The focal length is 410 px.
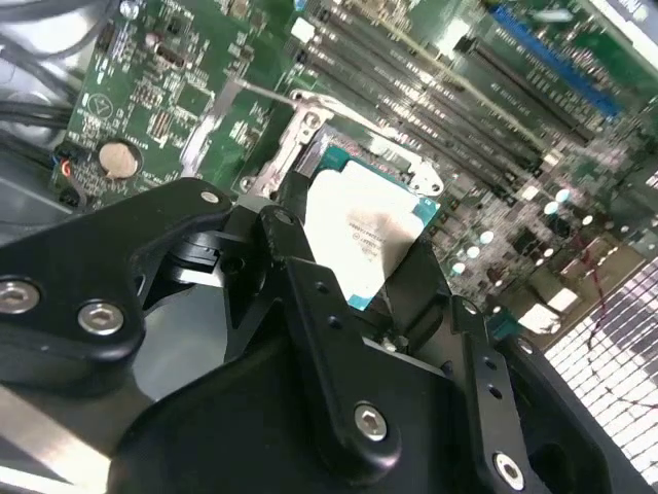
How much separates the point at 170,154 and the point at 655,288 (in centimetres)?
34.3

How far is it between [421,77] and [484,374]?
0.167 meters

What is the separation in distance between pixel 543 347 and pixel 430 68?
0.189m

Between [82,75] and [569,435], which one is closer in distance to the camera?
[569,435]

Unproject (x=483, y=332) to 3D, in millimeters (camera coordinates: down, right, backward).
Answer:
(24, 42, -109)

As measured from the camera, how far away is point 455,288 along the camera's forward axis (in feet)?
0.914

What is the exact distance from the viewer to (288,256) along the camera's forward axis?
0.094 m

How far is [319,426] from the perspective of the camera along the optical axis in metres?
0.062

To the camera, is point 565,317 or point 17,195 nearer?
point 17,195

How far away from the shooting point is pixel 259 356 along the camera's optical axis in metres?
0.074

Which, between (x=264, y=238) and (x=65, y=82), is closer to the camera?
(x=264, y=238)

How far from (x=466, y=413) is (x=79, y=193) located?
0.224 m

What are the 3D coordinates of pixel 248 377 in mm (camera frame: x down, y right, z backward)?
(22, -13, -69)

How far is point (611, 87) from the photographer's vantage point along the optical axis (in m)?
0.187

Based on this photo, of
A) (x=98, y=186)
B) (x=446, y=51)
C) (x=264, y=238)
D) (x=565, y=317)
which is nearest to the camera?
(x=264, y=238)

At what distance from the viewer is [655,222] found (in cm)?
23.4

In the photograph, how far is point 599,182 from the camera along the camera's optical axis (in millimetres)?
245

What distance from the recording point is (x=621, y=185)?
0.246m

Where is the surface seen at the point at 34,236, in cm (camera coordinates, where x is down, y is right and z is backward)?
(-0.1, -5.0, -6.8)

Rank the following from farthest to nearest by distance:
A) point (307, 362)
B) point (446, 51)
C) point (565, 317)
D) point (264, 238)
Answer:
1. point (565, 317)
2. point (446, 51)
3. point (264, 238)
4. point (307, 362)

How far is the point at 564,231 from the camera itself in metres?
0.246

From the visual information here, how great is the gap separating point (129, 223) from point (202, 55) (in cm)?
15.2

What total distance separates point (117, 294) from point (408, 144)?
19.1cm
